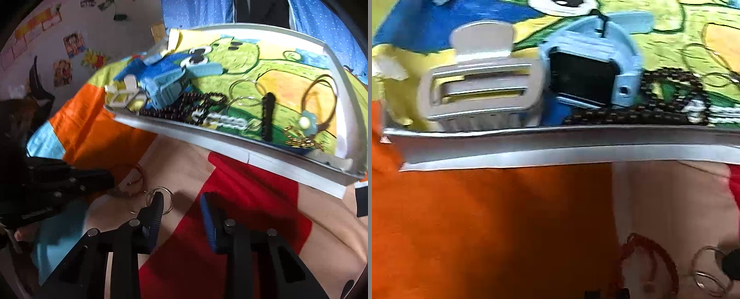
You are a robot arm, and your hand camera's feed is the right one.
which of the spot at pixel (608, 137) and the spot at pixel (435, 271) does the camera see from farther away
=> the spot at pixel (608, 137)
How far back from the lens is the white tray at (600, 145)?
=> 16.3 cm
Could you estimate how far the spot at pixel (739, 242) is from the camera?
=> 14.7 cm
